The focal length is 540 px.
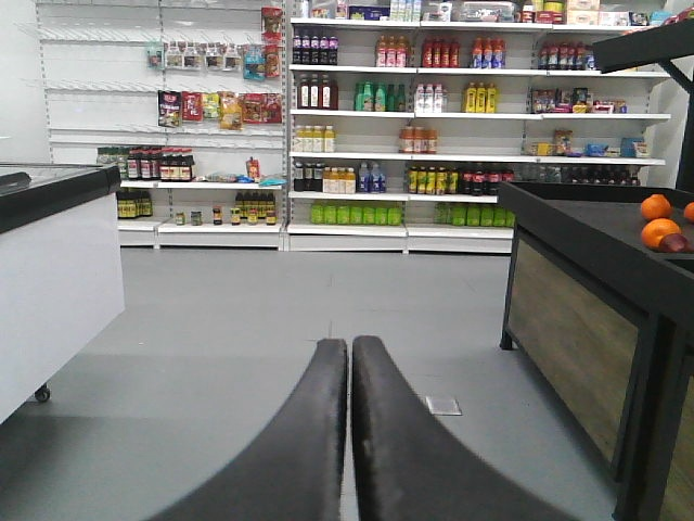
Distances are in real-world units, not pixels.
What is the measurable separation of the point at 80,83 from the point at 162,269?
1653 millimetres

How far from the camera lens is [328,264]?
3.59 meters

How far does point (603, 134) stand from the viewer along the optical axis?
3983mm

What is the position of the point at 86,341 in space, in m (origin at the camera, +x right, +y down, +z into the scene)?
(-0.777, 0.296, 1.628)

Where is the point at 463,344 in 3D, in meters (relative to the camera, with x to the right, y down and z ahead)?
(0.534, 0.458, 2.425)

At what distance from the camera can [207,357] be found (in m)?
2.26

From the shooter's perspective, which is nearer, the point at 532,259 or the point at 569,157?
the point at 532,259

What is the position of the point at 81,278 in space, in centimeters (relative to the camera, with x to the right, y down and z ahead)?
(-77.2, 10.4, 159.1)

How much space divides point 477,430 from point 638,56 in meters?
1.49

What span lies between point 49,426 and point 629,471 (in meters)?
1.72

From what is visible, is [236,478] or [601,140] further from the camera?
[601,140]

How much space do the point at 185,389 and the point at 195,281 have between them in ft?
4.18

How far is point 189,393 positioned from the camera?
197.9cm

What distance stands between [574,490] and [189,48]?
11.977ft

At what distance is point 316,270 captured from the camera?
3452mm

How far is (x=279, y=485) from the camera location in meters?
0.07

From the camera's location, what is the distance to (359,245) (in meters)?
3.88

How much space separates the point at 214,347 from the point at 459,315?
4.051 ft

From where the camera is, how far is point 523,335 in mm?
2142

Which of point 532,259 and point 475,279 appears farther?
point 475,279

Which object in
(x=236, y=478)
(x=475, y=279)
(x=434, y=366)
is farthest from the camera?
(x=475, y=279)

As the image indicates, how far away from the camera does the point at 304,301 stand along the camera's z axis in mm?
2915

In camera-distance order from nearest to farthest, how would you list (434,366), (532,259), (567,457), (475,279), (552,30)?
(567,457)
(532,259)
(434,366)
(475,279)
(552,30)
